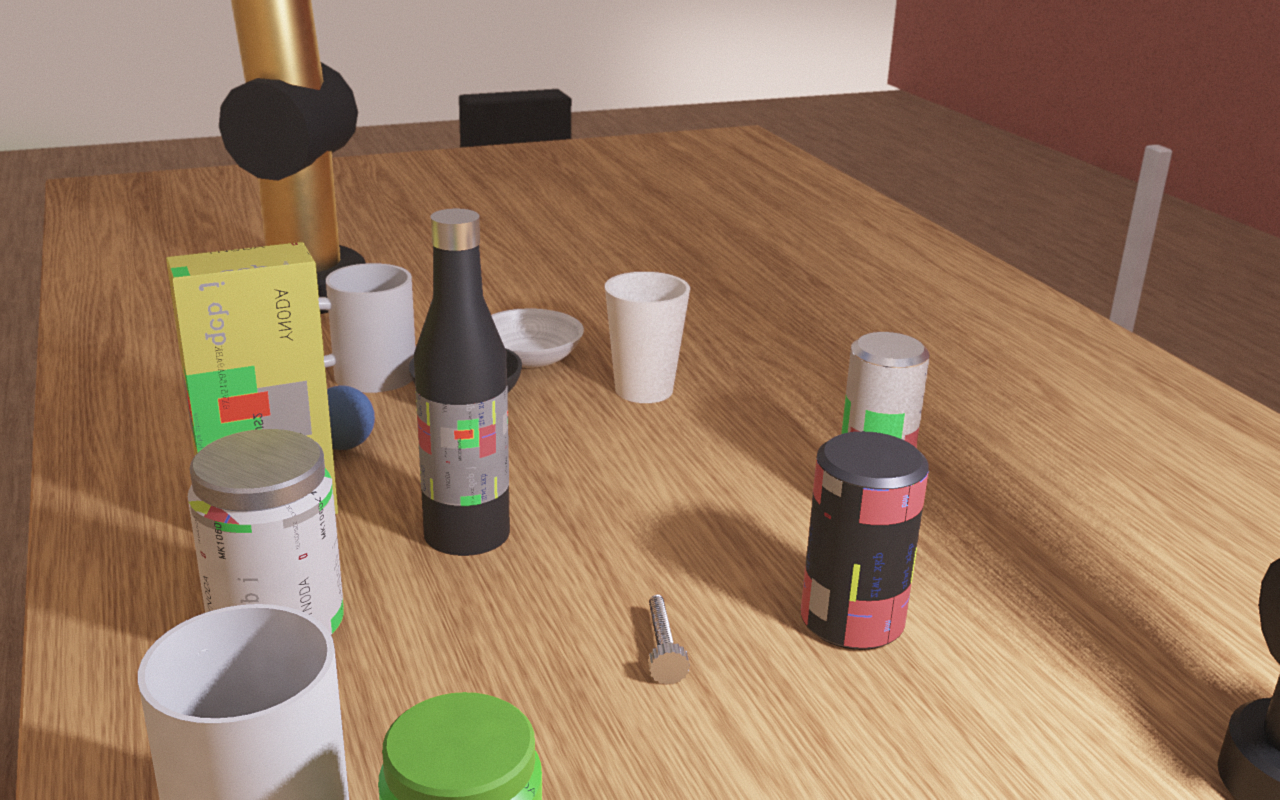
The camera sees the ball seen at [349, 417] at a depth of 97 centimeters.
Given the spot at [756, 537] and the mug seen at [370, 326], the farther one from the lens is the mug seen at [370, 326].
In camera coordinates, the spot at [410, 286] has a depth of 108 centimeters.
The camera is separated from the spot at [319, 712] by 58 centimeters.
In camera coordinates, the bowl seen at [538, 335] has a depth of 118 centimeters.
The spot at [1113, 498] appears at a camera distance of 96 centimeters.
Along the camera's viewing axis, the spot at [507, 477] is 87 centimeters out.
